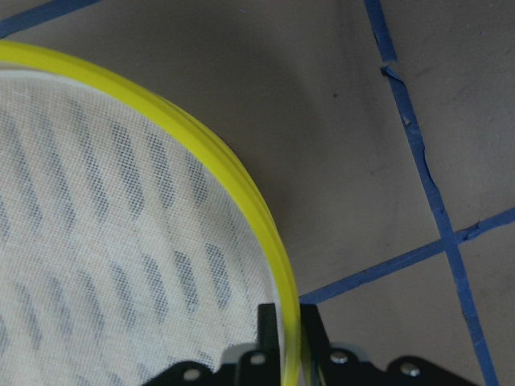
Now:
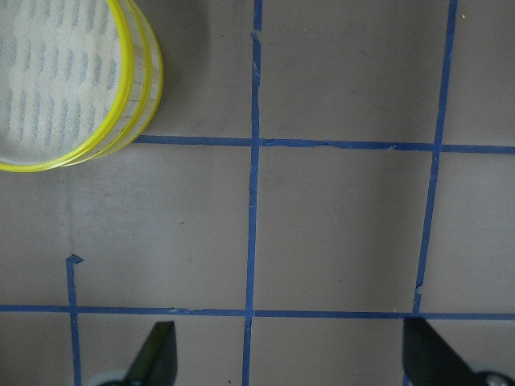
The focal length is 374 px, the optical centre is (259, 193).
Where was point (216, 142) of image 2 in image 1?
[388, 269]
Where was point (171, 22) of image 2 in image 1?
[242, 108]
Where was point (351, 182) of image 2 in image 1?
out of view
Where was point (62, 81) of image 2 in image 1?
[123, 333]
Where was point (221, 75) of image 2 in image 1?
[357, 160]
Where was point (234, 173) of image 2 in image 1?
[433, 304]
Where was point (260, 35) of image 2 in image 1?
[397, 67]
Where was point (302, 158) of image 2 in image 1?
out of view
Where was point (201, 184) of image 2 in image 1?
[386, 346]
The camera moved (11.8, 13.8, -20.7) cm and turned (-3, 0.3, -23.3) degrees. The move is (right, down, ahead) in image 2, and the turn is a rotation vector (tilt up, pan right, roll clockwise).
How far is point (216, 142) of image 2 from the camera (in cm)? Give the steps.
Match in image 1: (388, 269)
Lens distortion: small
Corrected for the turn = (388, 269) rotated by (3, -0.3, 23.3) degrees = (348, 293)
Shift in y = 293 - 142 = 151 px
Pixels from centre = 293 - 193 = 100 px
Depth = (focal length * move down - pixels from centre * move ahead) / shift = (374 * 13.8 - 100 * (-20.7)) / 151 = (5161.2 - (-2070)) / 151 = 7231.2 / 151 = 47.9 cm
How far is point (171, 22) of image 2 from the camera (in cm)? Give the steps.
Match in image 1: (242, 108)
Lens distortion: small
Corrected for the turn = (242, 108) rotated by (3, -0.3, 23.3) degrees = (279, 87)
Shift in x = 279 - 171 = 108 px
Pixels from centre = 279 - 259 = 20 px
Depth = (focal length * move right - pixels from centre * move ahead) / shift = (374 * 11.8 - 20 * (-20.7)) / 108 = (4413.2 - (-414)) / 108 = 4827.2 / 108 = 44.7 cm
